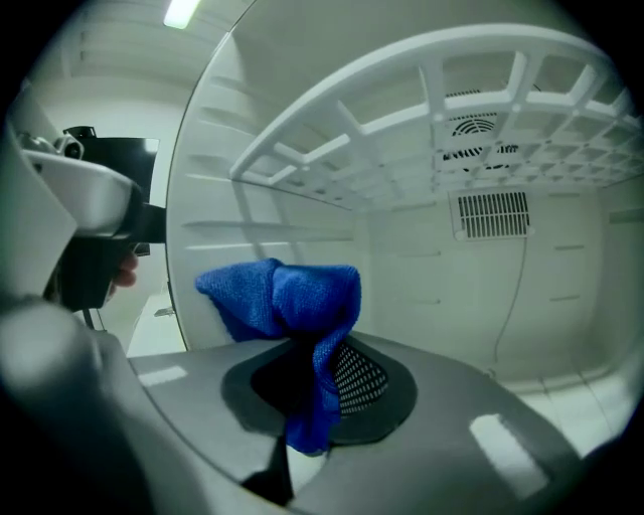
1. Need depth of the bunched cloth at (303, 297) from the camera.
0.082 m
2. Which is nearer to the camera, would you say: the spot at (185, 239) or the spot at (296, 215)?
the spot at (185, 239)
3. Checking: how far is the spot at (242, 310) from my camera right now?
0.083 m
4. How much extra distance from the camera does the spot at (315, 132) have compared with the spot at (232, 337)?
0.063 m
5. How much distance separates the camera from the spot at (213, 237)?
0.073 m
6. How far does the camera sit from the spot at (237, 144)?
0.081 m
